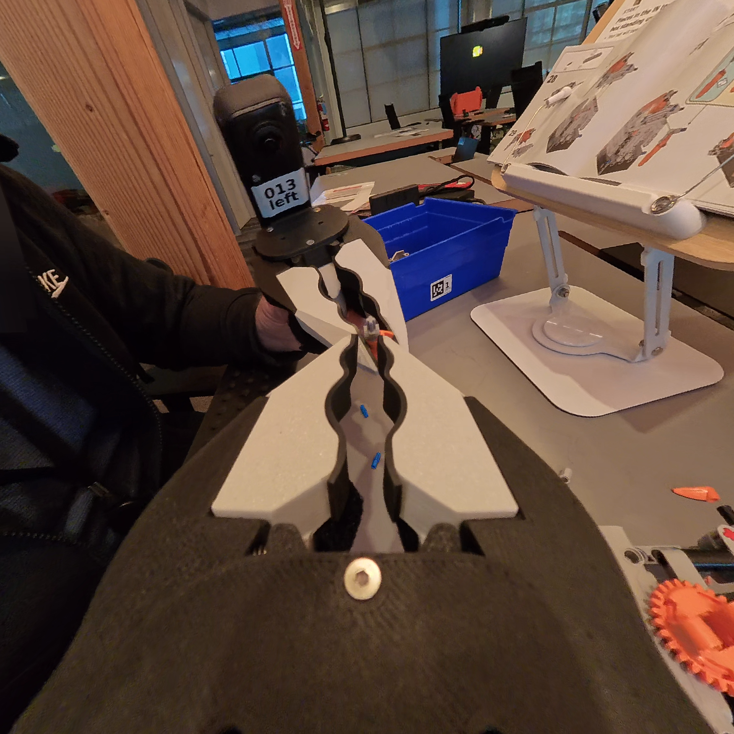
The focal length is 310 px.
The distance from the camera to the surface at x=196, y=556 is 2.2 in.
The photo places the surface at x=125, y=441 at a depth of 12.1 in.
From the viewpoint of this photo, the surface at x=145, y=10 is 115.9 in away.
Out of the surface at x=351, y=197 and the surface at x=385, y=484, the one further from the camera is the surface at x=351, y=197.
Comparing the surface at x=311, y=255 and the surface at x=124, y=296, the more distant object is the surface at x=124, y=296.
